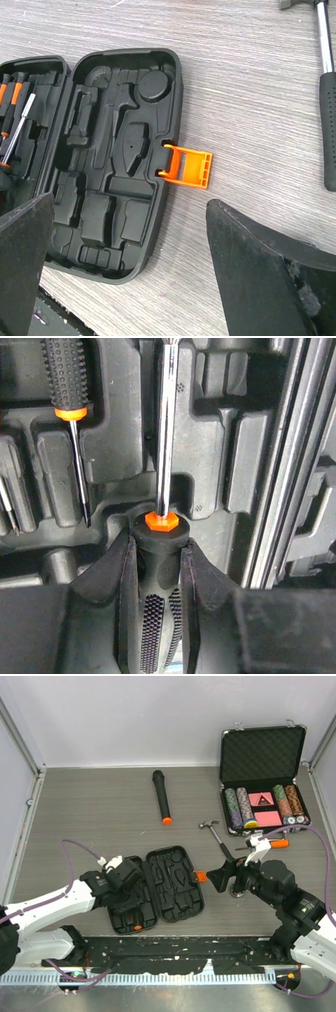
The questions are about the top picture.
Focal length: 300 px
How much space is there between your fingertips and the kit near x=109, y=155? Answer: Roughly 199 millimetres
